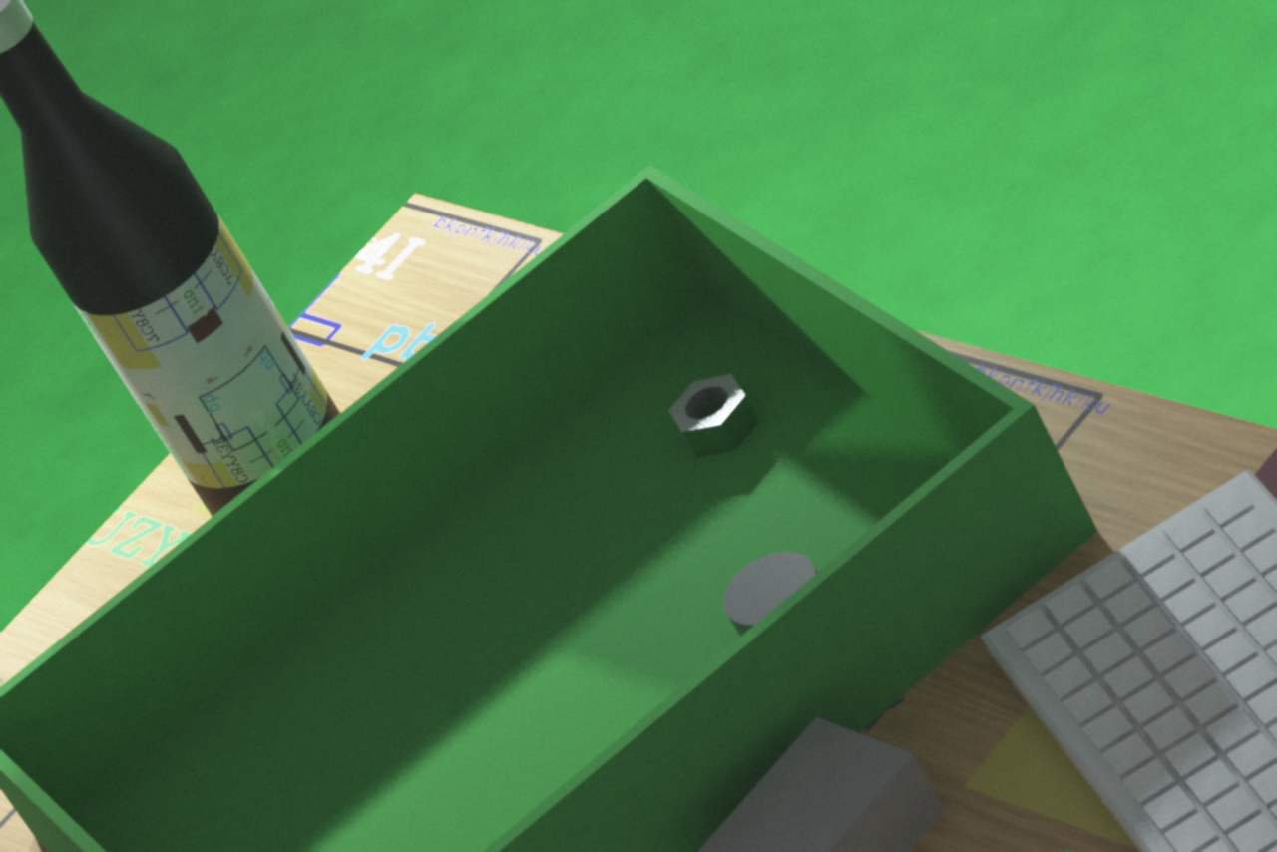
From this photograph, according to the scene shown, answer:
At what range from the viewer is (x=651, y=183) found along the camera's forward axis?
7.732 ft

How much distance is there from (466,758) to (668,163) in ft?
4.929

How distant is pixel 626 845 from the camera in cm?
210.4

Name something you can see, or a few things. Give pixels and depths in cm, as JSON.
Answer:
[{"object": "bottle", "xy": [157, 277], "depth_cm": 230.4}]

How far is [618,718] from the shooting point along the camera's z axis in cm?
221.2

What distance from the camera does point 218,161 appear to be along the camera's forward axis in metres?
3.939

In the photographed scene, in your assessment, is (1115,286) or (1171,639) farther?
(1115,286)

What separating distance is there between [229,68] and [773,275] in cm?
178.3

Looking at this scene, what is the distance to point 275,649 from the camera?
2342 mm

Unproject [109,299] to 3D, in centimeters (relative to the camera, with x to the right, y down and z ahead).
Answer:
(-23.3, -5.6, 231.0)

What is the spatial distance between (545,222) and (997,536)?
5.199ft

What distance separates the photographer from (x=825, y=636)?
211.9 centimetres

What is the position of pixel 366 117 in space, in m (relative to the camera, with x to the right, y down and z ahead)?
(-0.202, -0.229, 3.899)

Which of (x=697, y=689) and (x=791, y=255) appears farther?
(x=791, y=255)

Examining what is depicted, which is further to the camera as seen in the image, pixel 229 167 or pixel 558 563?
pixel 229 167

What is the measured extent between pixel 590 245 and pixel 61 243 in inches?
9.38

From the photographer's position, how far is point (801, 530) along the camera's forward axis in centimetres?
225.1

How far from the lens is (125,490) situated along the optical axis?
3.684 meters
